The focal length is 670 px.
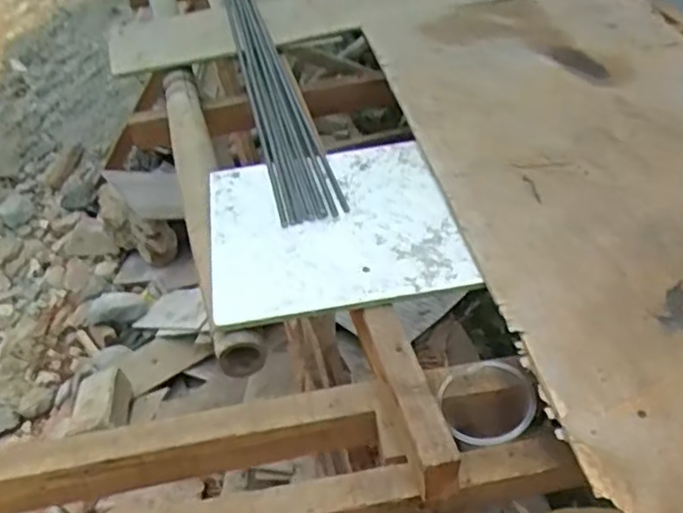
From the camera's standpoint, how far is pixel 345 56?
8.499 ft

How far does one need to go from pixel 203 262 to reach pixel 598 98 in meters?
0.58

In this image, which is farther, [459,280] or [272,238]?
[272,238]

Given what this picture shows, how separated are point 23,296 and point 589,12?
1.83m

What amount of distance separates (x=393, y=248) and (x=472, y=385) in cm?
17.6

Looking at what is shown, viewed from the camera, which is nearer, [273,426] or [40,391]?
[273,426]

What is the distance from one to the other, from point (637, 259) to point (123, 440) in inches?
21.61

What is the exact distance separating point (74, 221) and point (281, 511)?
7.123ft

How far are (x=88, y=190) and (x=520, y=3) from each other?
1.91 metres

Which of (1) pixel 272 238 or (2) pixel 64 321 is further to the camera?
(2) pixel 64 321

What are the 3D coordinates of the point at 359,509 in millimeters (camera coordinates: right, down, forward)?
(15, 217, 567)

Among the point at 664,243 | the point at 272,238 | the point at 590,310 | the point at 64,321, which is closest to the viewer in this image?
the point at 590,310

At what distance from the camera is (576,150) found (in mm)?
832

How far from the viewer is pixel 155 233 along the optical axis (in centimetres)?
215.6

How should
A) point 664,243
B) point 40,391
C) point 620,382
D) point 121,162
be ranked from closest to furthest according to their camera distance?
1. point 620,382
2. point 664,243
3. point 40,391
4. point 121,162

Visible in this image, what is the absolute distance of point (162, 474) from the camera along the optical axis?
0.65 meters

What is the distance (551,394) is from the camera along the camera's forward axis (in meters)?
0.56

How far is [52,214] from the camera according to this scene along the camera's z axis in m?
2.64

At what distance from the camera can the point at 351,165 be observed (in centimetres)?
87.4

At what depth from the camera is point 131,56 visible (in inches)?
51.55

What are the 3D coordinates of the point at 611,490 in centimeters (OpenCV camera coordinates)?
(20.4, 17.6, 48.6)

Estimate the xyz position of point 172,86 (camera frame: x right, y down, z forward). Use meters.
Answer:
(-0.272, -0.273, 1.134)

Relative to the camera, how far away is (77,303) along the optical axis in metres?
2.20
